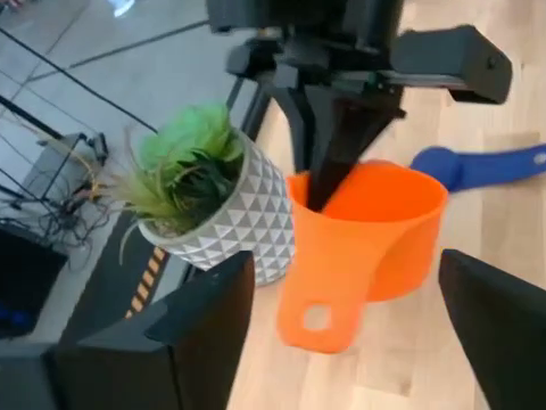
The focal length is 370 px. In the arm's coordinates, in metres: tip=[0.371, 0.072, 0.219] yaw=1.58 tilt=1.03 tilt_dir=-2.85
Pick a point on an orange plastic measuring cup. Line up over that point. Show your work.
Orange plastic measuring cup: at (366, 240)
Where the gripper would land: (453, 391)
Gap right in the picture ≈ -0.003 m
Gap up in the picture ≈ 0.028 m
Picture right, in the arm's axes = (cos(yaw), sin(yaw)) = (cos(1.58), sin(1.58)) = (-0.009, 1.000)
Picture up, in the arm's axes = (-sin(yaw), cos(yaw)) = (-1.000, -0.009)
Move = gap right · picture right + gap up · picture up = -0.003 · (-0.009, 1.000) + 0.028 · (-1.000, -0.009) = (-0.028, -0.003) m
New position = tip + move = (0.371, 0.072) + (-0.028, -0.003) = (0.343, 0.069) m
Length of the move = √((-0.028)² + (-0.003)²) = 0.028 m
Lined up before the move (within 0.02 m)? 0.028 ≥ 0.02, so no
